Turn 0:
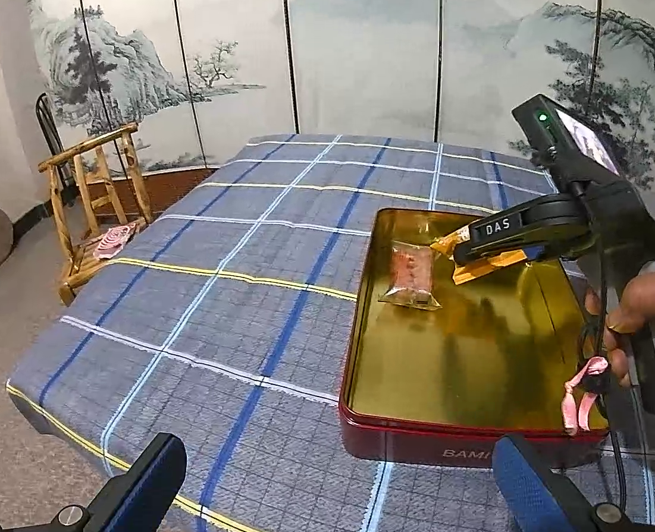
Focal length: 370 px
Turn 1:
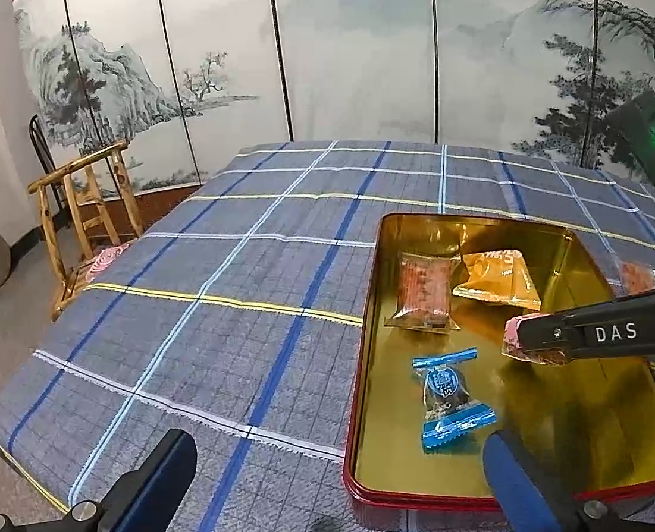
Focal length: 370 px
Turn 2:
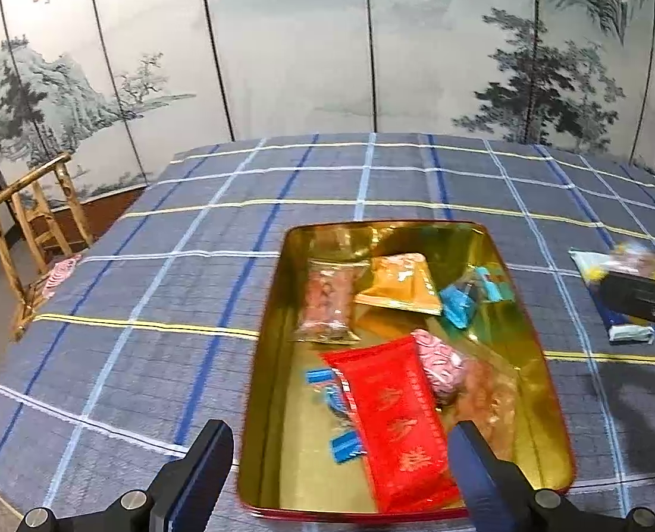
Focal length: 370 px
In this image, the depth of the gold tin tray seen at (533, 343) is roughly 19.9 cm.
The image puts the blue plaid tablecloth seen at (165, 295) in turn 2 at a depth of 34.7 cm.
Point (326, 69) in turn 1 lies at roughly 108.5 cm from the camera.
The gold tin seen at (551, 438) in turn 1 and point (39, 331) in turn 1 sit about 202.7 cm from each other.
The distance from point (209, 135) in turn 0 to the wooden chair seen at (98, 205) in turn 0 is 55.7 cm.
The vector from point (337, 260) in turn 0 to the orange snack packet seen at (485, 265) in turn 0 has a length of 15.8 cm.
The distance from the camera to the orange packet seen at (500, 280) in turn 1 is 25.5 cm.
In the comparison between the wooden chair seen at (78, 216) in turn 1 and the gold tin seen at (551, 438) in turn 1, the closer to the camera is the gold tin.
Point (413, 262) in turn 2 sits 28.3 cm from the camera.
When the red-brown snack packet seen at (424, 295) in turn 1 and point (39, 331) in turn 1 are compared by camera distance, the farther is point (39, 331) in turn 1.
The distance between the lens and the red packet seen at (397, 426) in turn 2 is 18.8 cm.
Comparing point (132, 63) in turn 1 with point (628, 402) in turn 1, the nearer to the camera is point (628, 402) in turn 1.
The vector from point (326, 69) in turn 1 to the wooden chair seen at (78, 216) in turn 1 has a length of 97.0 cm.
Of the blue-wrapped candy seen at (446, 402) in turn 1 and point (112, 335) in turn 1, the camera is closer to the blue-wrapped candy seen at (446, 402) in turn 1.
